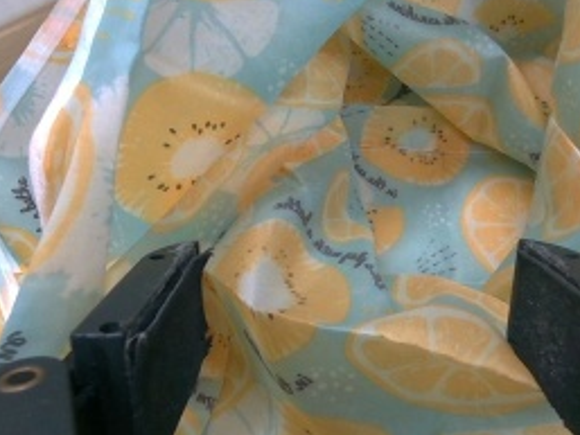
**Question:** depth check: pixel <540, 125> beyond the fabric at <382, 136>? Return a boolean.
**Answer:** false

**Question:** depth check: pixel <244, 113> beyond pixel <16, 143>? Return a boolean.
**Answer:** false

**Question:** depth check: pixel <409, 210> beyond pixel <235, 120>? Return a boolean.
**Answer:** true

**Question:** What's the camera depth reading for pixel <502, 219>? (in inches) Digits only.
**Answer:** 6.6

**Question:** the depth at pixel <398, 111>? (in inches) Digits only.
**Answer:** 7.4

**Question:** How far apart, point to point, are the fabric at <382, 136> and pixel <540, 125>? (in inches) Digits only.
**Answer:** 2.2

